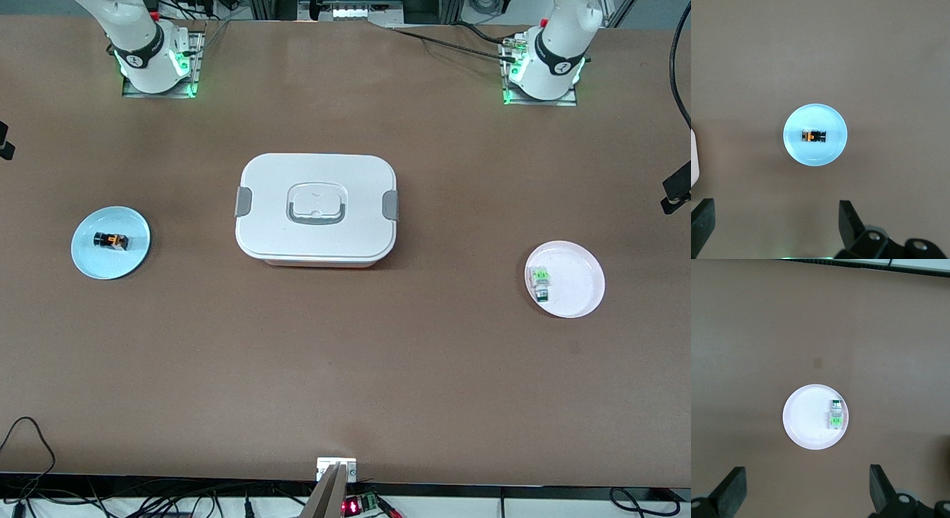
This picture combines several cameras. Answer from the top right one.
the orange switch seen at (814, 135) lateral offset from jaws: 0.077 m to the right
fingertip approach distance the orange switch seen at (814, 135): 0.440 m
